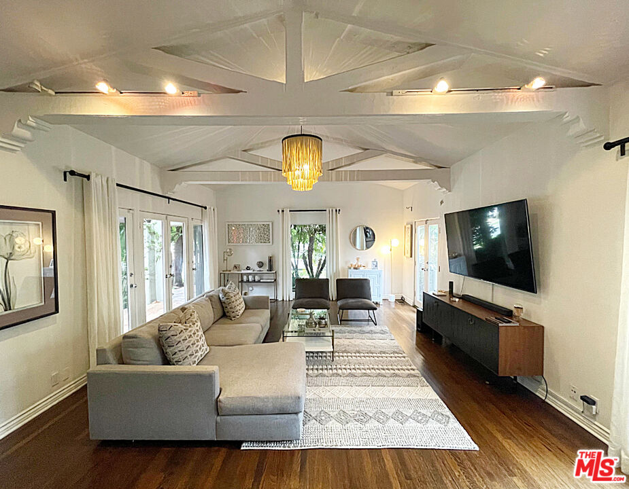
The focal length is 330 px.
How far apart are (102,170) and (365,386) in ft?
12.4

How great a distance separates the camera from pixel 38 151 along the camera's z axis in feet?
9.69

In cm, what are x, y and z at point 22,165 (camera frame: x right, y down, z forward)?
(-247, -67, 279)

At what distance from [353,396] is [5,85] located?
3802mm

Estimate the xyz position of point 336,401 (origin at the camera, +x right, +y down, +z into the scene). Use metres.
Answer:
(0.21, 1.46, 3.08)

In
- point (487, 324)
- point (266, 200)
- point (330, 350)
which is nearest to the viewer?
point (487, 324)

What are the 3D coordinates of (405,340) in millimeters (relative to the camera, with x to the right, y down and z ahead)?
(1352, 1428, 4902)

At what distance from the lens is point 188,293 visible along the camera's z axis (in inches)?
254

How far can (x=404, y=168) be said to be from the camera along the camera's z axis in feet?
18.8

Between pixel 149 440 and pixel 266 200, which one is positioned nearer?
pixel 149 440

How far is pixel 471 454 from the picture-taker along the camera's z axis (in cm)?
234

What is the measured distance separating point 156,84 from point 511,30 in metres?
2.47

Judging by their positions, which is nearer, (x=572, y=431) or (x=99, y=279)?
(x=572, y=431)

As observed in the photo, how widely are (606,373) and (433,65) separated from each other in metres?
2.63

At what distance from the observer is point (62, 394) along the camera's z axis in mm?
3174

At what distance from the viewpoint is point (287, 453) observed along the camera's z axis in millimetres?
2367

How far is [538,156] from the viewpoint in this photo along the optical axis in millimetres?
3170

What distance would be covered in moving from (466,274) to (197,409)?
11.5ft

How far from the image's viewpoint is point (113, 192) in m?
3.82

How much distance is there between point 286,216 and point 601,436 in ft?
21.7

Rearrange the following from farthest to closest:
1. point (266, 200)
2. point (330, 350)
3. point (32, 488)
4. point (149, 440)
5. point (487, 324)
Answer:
point (266, 200)
point (330, 350)
point (487, 324)
point (149, 440)
point (32, 488)

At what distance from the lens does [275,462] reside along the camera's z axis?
7.45ft

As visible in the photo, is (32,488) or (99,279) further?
(99,279)
